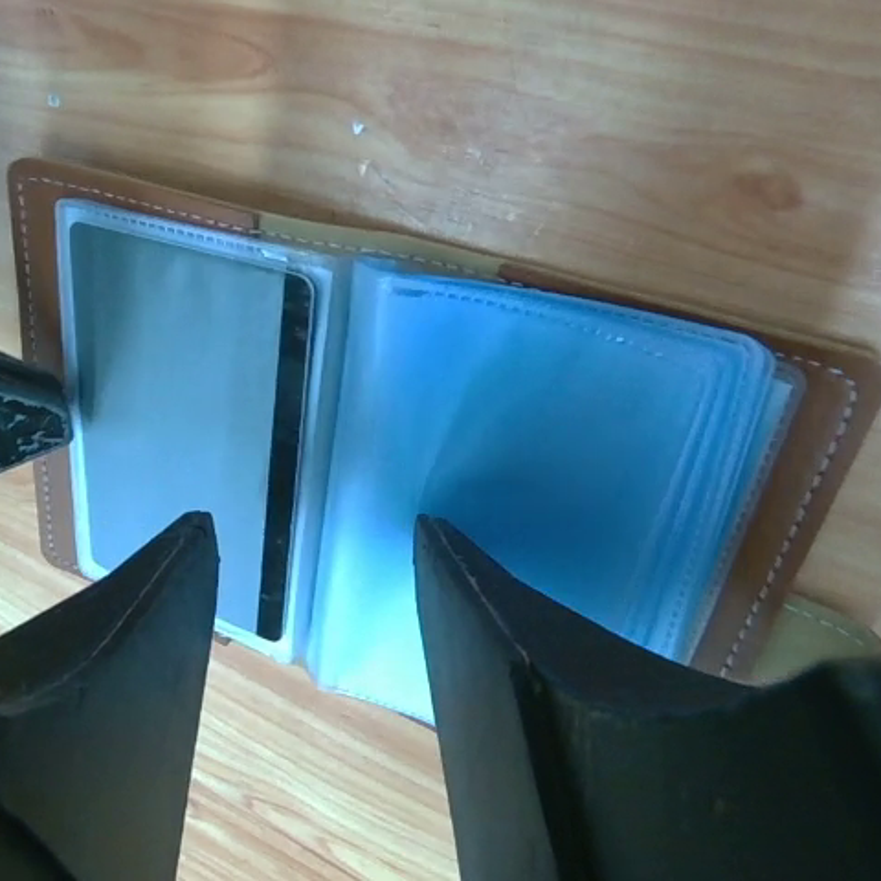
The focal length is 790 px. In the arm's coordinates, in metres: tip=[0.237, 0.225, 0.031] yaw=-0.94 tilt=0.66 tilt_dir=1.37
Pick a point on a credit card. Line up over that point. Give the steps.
Credit card: at (169, 404)
Going straight down, the gripper lands at: (317, 509)
Gap right in the picture ≈ -0.034 m
Gap up in the picture ≈ 0.018 m
Picture right, in the arm's axes = (cos(yaw), sin(yaw)) = (cos(-0.94), sin(-0.94)) = (0.590, -0.808)
Picture up, in the arm's axes = (-sin(yaw), cos(yaw)) = (0.808, 0.590)
Move = gap right × picture right + gap up × picture up = -0.034 × (0.590, -0.808) + 0.018 × (0.808, 0.590) = (-0.006, 0.038) m
New position = tip + move = (0.237, 0.225) + (-0.006, 0.038) = (0.231, 0.263) m
Length of the move = √((-0.006)² + 0.038²) = 0.038 m
Already lined up (within 0.02 m)? 0.038 ≥ 0.02, so no
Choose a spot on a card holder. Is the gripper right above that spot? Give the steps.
Card holder: at (821, 432)
Going straight down, the gripper lands at: (317, 509)
Gap right in the picture ≈ 0.081 m
Gap up in the picture ≈ 0.030 m
Picture right, in the arm's axes = (cos(yaw), sin(yaw)) = (cos(-0.94), sin(-0.94)) = (0.590, -0.808)
Picture up, in the arm's axes = (-sin(yaw), cos(yaw)) = (0.808, 0.590)
Move = gap right × picture right + gap up × picture up = 0.081 × (0.590, -0.808) + 0.030 × (0.808, 0.590) = (0.072, -0.048) m
New position = tip + move = (0.237, 0.225) + (0.072, -0.048) = (0.309, 0.177) m
Length of the move = √(0.072² + (-0.048)²) = 0.087 m
Lined up (within 0.02 m)? 0.087 ≥ 0.02, so no
